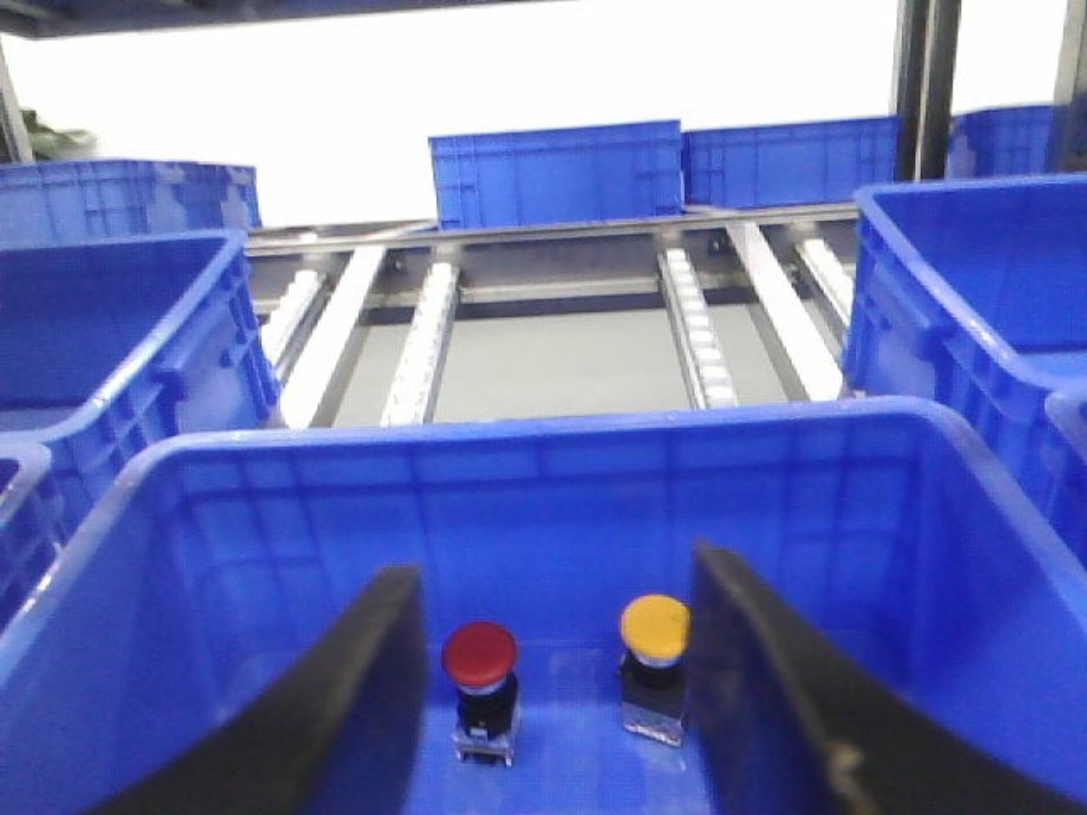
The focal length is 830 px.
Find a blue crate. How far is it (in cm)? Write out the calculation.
Position in the image: (617, 170)
Edge pixels: (436, 184), (680, 167)
Span in pixels = √((680 − 436)² + (184 − 167)²) = 245 px
Real span ≈ 42.4 cm
Depth = focal length × real span ÷ span in pixels = 830 × 42.4 ÷ 245 = 143.6 cm
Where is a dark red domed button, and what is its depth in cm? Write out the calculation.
Position in the image: (481, 649)
Edge pixels: (442, 654), (515, 654)
Span in pixels = 515 − 442 = 73 px
Real span ≈ 3.7 cm
Depth = focal length × real span ÷ span in pixels = 830 × 3.7 ÷ 73 = 42.1 cm
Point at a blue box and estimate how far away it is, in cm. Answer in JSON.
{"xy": [812, 162], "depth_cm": 179.8}
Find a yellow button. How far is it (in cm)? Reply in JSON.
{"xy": [654, 623], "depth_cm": 43.4}
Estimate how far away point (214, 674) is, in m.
0.50
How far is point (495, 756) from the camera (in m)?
0.47
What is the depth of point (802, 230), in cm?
109.6
